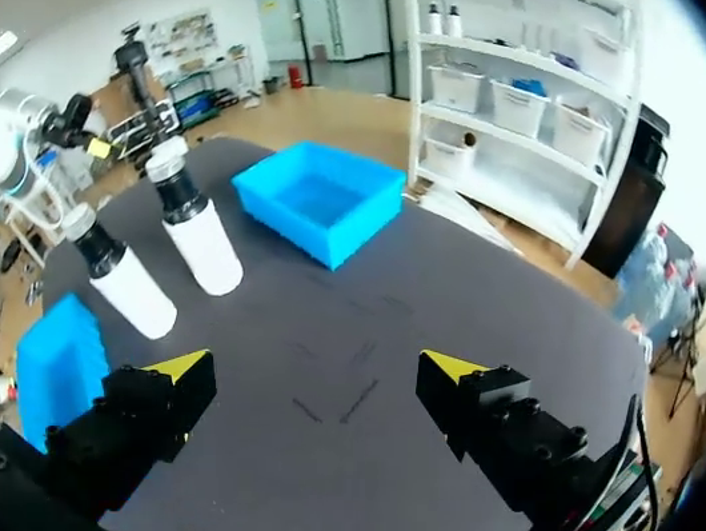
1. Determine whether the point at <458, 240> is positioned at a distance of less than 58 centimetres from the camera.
Yep
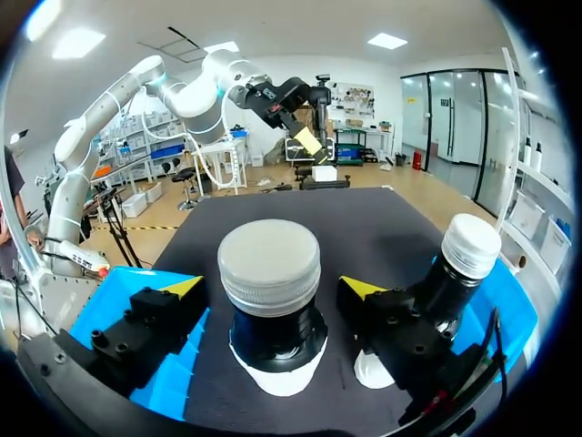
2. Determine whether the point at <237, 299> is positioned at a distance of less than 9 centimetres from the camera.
Yep
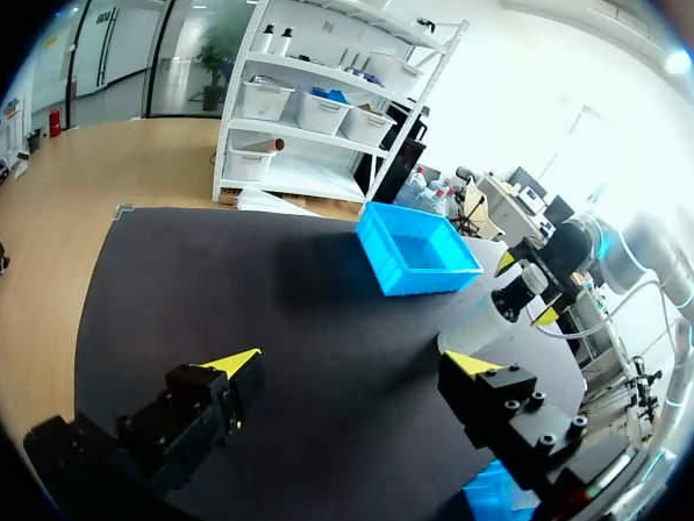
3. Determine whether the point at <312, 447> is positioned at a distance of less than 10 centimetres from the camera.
Nope
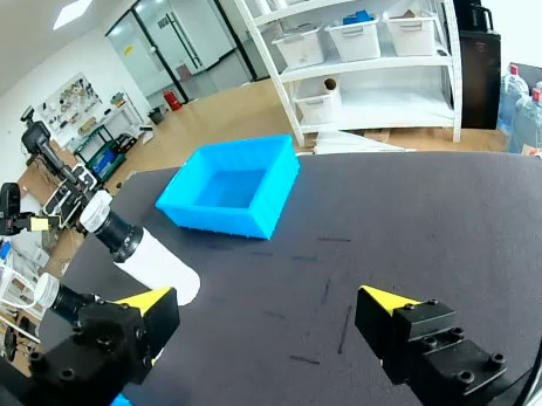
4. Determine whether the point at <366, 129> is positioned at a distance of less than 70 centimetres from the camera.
Nope
